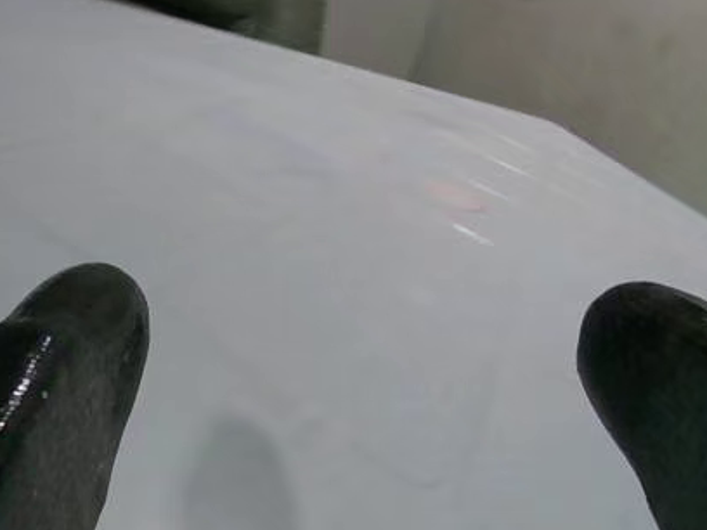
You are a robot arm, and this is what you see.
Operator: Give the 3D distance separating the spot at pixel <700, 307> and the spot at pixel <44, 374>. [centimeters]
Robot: 7.6 centimetres
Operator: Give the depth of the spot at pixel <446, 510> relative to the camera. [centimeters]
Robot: 18.7 centimetres
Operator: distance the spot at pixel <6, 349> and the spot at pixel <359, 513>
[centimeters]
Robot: 12.3 centimetres
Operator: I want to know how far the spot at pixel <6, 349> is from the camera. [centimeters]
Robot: 6.9 centimetres
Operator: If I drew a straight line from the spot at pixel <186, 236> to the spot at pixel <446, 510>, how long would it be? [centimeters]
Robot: 14.6 centimetres
